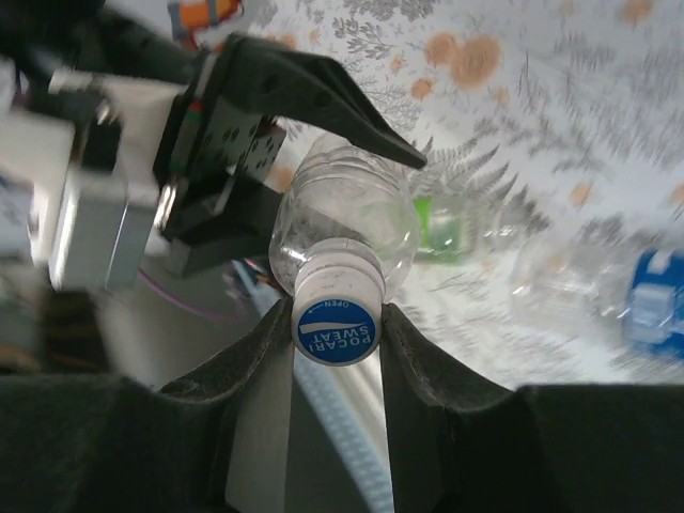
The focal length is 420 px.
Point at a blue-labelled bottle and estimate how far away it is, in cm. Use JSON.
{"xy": [652, 294], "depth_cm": 23.3}
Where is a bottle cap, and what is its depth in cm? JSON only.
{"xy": [339, 316], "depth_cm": 12.7}
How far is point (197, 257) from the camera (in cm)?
19.3
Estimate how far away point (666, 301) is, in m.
0.228
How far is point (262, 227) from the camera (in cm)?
22.0
